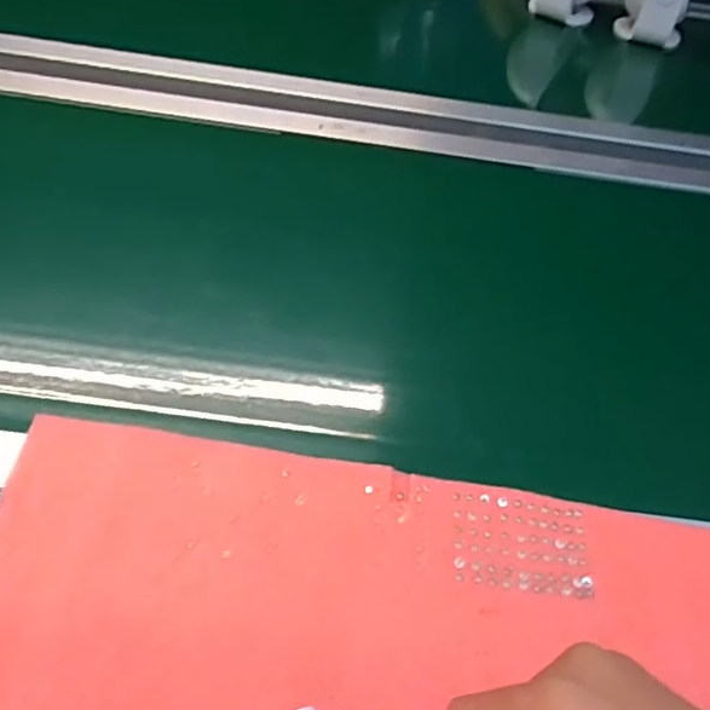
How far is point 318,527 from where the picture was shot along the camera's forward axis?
0.375m

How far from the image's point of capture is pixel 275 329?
3.223ft

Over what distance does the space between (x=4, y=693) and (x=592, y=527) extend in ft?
1.029

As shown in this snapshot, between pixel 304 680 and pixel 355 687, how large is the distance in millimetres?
25

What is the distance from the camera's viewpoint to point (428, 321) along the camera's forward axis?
37.54 inches

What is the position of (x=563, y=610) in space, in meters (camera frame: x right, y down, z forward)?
(0.113, 0.138, 0.356)

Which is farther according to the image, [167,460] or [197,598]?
[167,460]

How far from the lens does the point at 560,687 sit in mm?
206

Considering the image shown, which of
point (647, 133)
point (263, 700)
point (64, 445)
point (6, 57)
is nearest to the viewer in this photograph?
point (263, 700)

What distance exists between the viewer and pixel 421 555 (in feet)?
1.219

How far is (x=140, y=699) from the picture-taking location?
312 millimetres

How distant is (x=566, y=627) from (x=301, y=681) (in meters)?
0.142

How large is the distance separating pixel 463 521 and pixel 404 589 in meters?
0.057

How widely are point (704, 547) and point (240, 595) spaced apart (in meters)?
0.270

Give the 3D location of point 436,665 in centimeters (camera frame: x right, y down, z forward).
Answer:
(4.0, 15.5, 32.8)

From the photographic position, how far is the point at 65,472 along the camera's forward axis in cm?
38.3

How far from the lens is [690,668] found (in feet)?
1.127

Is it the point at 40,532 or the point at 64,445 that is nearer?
the point at 40,532

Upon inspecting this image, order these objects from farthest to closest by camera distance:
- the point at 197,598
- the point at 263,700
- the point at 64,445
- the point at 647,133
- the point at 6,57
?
the point at 647,133, the point at 6,57, the point at 64,445, the point at 197,598, the point at 263,700

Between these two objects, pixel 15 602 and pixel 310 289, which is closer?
pixel 15 602

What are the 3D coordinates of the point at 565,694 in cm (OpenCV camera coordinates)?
(6.6, 10.6, 20.4)

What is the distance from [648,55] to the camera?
0.980m

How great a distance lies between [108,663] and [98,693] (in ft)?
0.047
